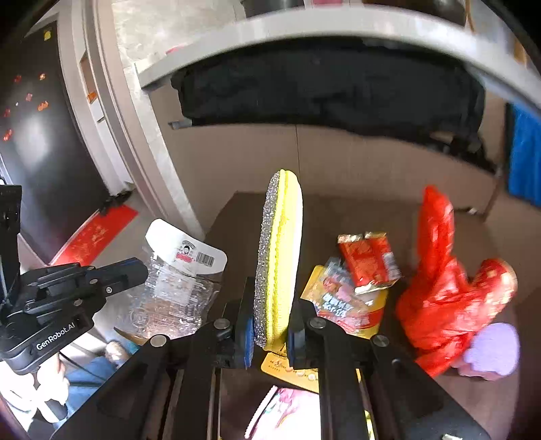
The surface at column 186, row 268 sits 18 cm from the camera.
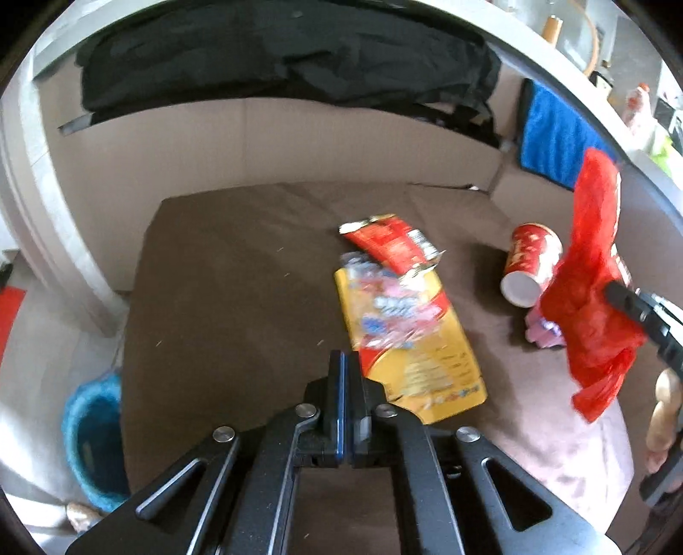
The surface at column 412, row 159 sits 38 cm from the camera.
